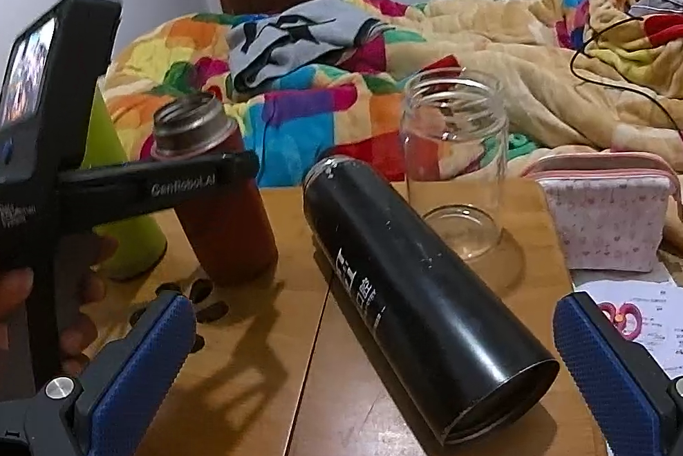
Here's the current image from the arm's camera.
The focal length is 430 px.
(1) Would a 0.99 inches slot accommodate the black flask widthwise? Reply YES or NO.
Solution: NO
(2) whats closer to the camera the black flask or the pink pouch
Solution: black flask
